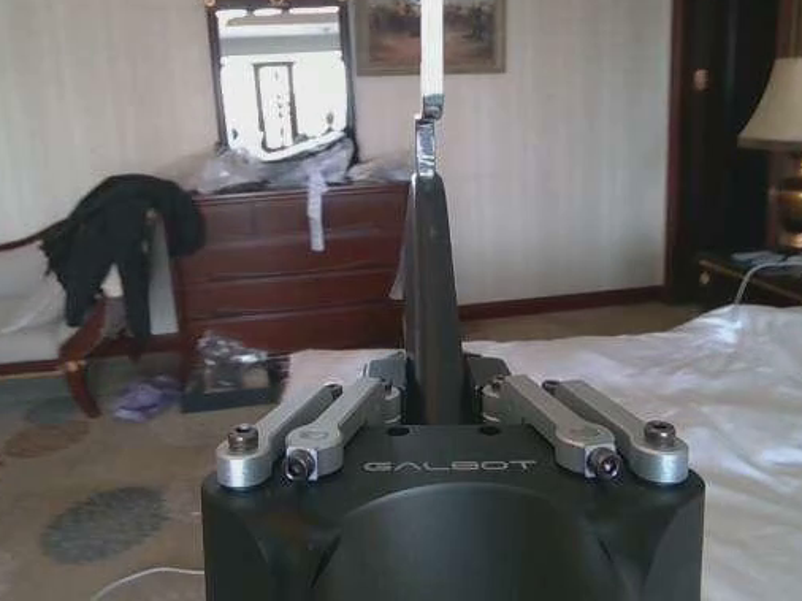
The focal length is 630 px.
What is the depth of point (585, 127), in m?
3.573
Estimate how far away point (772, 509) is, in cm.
91.0
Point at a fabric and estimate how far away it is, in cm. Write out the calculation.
Location: (103, 232)
Edge pixels: (72, 326), (158, 180)
Apparent size = sqrt((158 - 72)^2 + (326 - 180)^2) = 169 px
Real size: about 69.7 cm
Distance from the camera = focal length * real size / apparent size = 630 * 69.7 / 169 = 259.8 cm
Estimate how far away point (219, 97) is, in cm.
318.3
